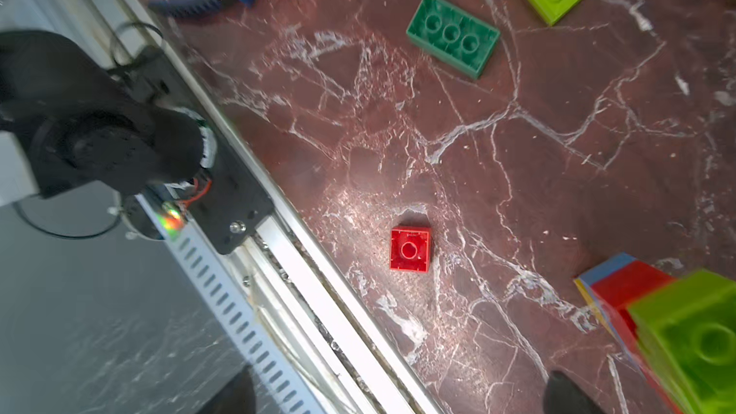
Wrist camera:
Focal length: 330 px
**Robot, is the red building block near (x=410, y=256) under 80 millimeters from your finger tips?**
No

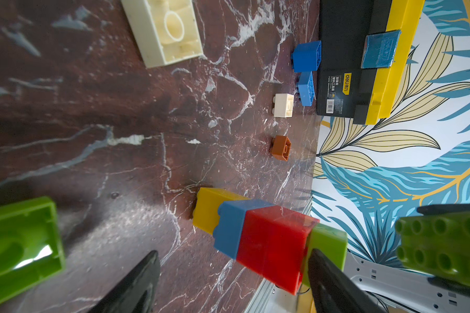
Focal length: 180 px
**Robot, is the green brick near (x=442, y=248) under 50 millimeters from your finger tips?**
No

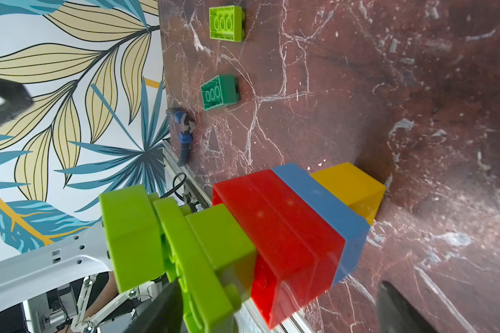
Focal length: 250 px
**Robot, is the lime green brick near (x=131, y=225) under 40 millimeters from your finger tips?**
No

